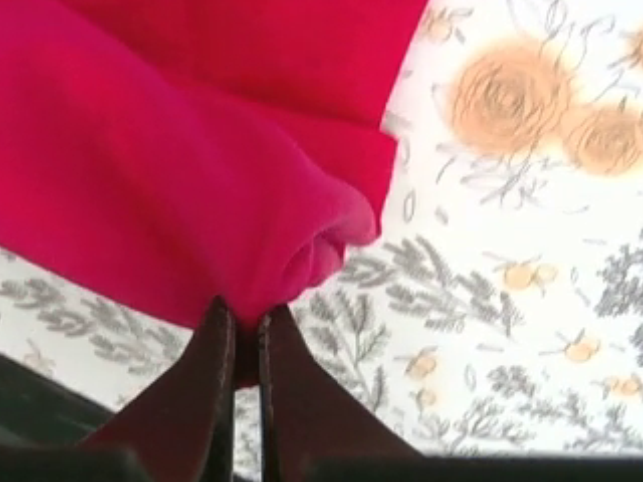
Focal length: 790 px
Can you tell if the spot at <587, 13> is more than 70 cm away from the camera? True or false? false
Please determine whether the spot at <37, 145> is closer to the camera than the spot at <601, 308>. True or false? true
Along the viewing direction, how far away is the spot at <541, 189>? In cm, please. Roughly 31.4 cm from the viewpoint.
Is the spot at <525, 103> less than 20 cm from the camera? True or false? false
Could you estimate how far the spot at <531, 223> is from the camera? In cm, please. 32.2 cm or so.
